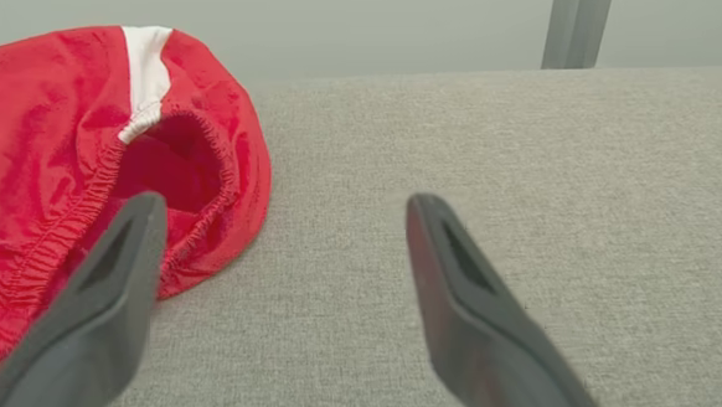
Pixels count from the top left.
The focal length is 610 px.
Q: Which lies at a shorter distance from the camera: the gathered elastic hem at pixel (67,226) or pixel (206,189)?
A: the gathered elastic hem at pixel (67,226)
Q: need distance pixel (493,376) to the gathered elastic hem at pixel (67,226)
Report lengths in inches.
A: 9.1 inches
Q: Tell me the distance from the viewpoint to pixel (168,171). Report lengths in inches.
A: 11.6 inches
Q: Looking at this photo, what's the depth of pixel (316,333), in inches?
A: 10.8 inches
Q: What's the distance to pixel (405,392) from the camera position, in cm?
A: 25.3 centimeters
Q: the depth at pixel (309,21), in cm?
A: 78.4 centimeters
